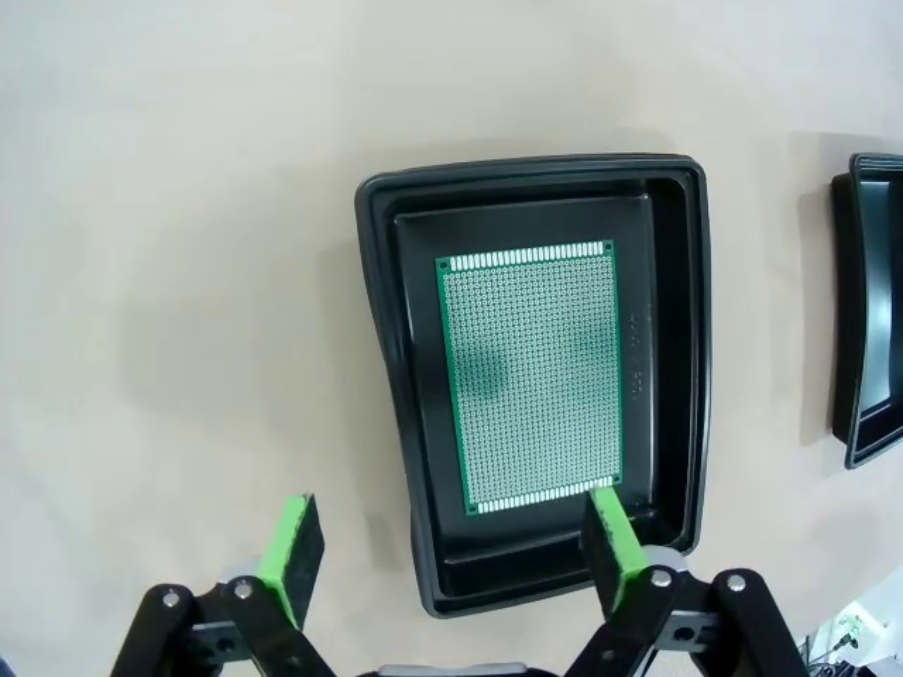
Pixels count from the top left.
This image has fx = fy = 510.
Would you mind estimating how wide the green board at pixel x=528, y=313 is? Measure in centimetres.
7.9 cm.

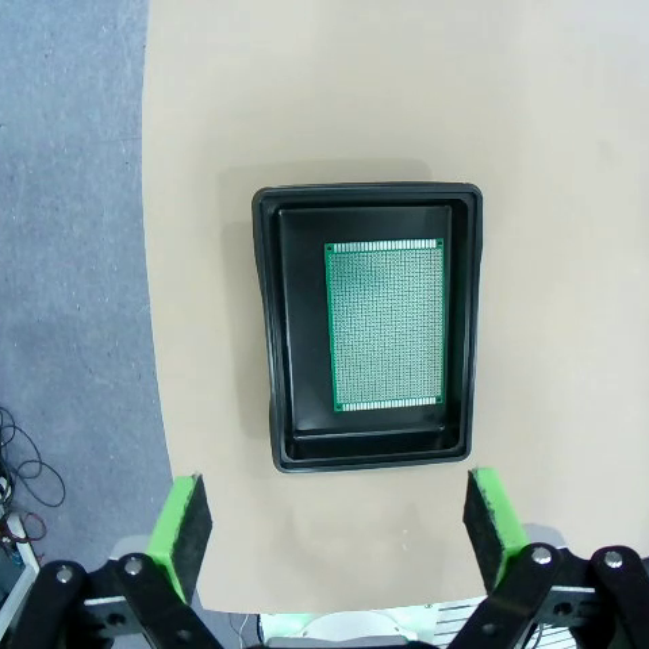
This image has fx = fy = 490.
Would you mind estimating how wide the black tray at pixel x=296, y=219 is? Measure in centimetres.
13.0 cm.

